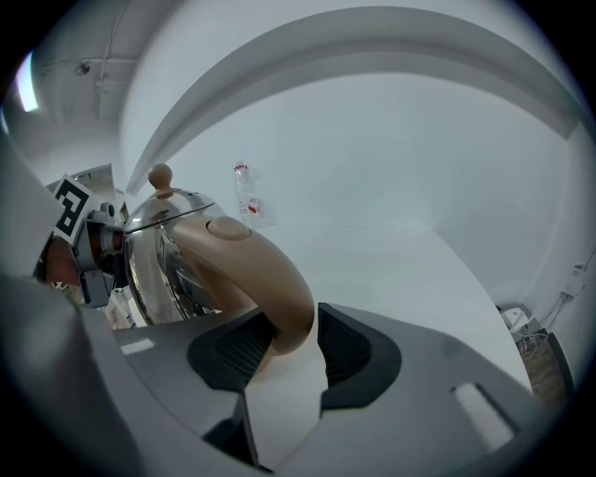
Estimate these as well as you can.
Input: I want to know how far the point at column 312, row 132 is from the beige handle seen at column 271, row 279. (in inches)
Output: ~18.7 in
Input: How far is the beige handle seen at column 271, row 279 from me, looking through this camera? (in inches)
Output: ~3.0 in
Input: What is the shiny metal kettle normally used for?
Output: Boiling and pouring water
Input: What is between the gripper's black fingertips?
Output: The kettle's handle
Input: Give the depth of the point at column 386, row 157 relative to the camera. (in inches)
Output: ~13.3 in
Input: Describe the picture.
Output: A gripper with black fingertips is at the tan handle of a shiny metal kettle, with a white table and a clear plastic bottle beyond it.
